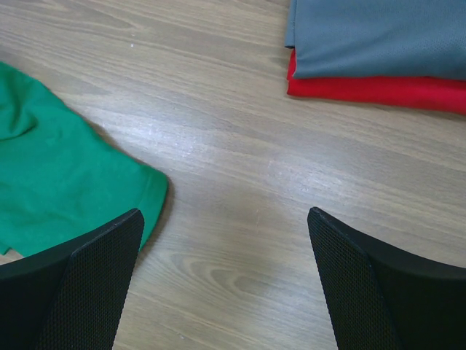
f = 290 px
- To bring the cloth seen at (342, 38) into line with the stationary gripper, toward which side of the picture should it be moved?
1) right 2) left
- 2) left
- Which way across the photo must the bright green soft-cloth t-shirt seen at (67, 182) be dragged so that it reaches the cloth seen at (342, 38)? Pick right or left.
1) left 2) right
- 2) right
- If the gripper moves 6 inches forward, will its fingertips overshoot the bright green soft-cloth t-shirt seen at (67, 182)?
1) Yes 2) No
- 1) Yes
